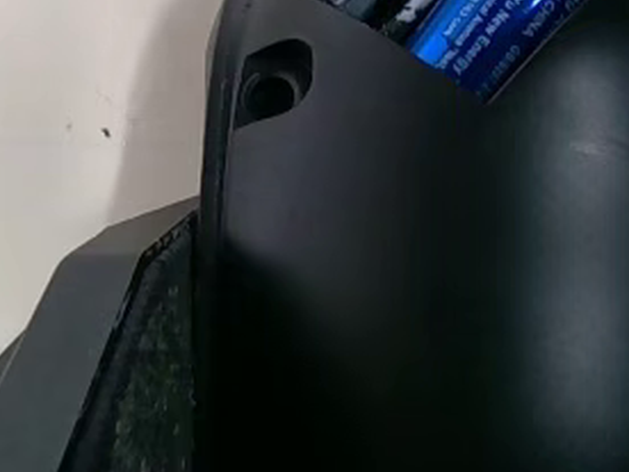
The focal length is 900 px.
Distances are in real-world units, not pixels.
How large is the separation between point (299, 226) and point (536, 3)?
0.104 feet

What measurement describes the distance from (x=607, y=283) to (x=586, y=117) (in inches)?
0.63

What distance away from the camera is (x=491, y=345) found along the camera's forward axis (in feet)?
0.27

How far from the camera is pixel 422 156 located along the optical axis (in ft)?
0.28

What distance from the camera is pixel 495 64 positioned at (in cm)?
8.5

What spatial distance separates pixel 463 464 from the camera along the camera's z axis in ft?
0.26

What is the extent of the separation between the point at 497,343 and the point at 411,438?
0.44 inches

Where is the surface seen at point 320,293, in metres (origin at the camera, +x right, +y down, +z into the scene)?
(0.001, 0.005, 0.083)

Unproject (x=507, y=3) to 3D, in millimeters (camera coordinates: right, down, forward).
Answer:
(19, -23, 85)

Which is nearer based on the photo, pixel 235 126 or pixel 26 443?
pixel 26 443

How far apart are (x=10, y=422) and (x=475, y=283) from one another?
0.132 feet

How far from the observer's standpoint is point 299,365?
82mm

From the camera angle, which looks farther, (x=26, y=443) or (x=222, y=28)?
(x=222, y=28)

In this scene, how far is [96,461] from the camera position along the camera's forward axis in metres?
0.06

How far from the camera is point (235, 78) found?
9.2 cm

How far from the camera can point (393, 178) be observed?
0.09 metres

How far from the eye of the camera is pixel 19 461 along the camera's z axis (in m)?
0.06

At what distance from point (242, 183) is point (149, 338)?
0.067 feet

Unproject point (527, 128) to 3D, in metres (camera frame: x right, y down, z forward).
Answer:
(0.020, -0.010, 0.084)

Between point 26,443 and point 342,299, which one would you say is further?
point 342,299

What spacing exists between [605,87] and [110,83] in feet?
0.21
